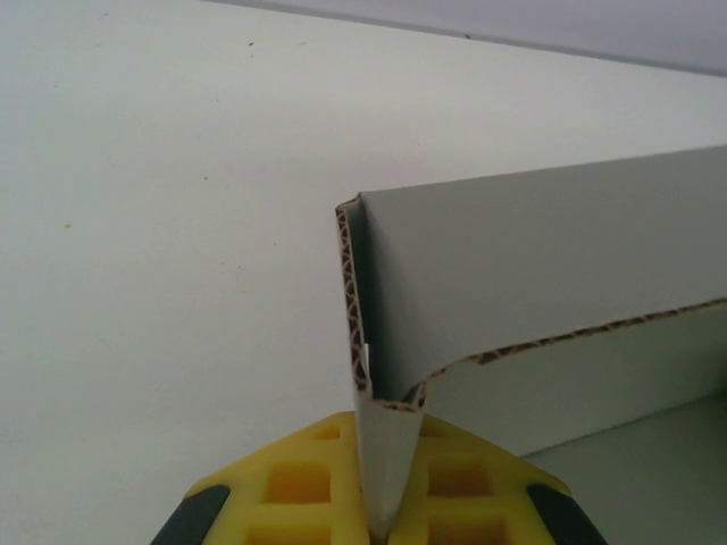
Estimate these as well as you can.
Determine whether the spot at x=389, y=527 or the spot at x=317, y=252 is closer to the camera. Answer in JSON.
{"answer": "spot at x=389, y=527"}
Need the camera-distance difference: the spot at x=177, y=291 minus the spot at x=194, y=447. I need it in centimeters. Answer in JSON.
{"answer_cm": 3.6}
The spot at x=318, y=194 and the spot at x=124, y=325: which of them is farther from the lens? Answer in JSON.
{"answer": "spot at x=318, y=194"}
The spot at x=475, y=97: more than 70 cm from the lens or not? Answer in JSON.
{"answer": false}
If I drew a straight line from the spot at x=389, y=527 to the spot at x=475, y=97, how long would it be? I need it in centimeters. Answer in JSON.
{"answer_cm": 41.3}
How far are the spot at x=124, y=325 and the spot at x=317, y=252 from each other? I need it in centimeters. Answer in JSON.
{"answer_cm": 11.7}
